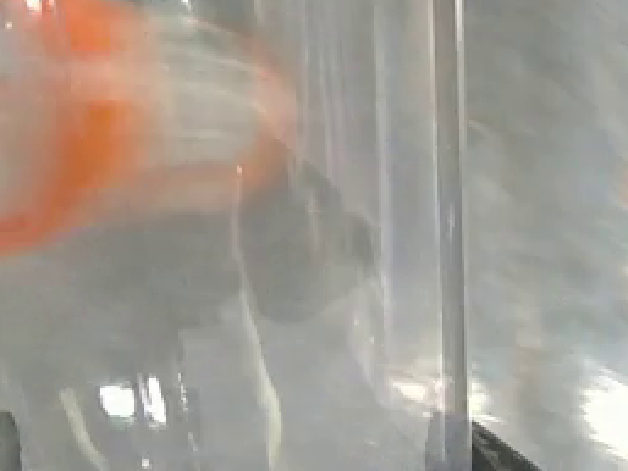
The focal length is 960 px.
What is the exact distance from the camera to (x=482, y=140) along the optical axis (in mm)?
319

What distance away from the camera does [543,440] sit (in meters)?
0.327

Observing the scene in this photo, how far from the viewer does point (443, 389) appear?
0.329 meters

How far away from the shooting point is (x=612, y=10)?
30.7 cm

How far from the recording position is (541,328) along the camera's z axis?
0.322m

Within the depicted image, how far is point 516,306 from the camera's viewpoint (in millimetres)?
323

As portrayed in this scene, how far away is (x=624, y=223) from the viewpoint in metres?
0.314

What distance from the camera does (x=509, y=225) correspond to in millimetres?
321
